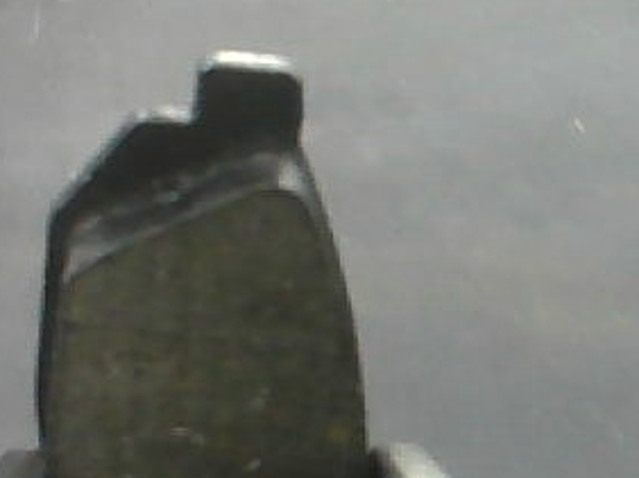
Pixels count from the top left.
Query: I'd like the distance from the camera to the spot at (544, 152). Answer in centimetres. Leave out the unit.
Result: 60.8
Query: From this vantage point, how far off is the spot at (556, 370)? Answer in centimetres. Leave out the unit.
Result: 47.8
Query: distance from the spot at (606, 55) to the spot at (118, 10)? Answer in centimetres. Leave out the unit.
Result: 30.7
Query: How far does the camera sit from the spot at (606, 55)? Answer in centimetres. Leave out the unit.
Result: 69.5
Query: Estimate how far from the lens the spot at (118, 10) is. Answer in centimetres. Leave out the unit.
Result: 72.6
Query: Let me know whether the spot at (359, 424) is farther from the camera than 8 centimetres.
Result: yes
